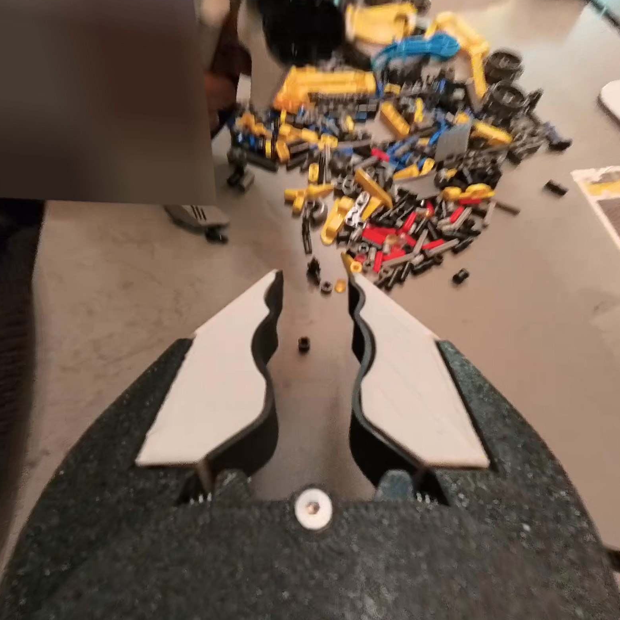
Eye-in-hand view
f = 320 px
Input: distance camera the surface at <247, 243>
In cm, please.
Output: 22.5
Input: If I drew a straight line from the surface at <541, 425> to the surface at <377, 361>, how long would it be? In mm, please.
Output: 148
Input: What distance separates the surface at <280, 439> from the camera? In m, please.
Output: 0.172
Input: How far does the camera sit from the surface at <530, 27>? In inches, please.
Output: 13.6
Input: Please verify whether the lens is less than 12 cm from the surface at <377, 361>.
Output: Yes
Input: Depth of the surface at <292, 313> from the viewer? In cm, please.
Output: 20.3
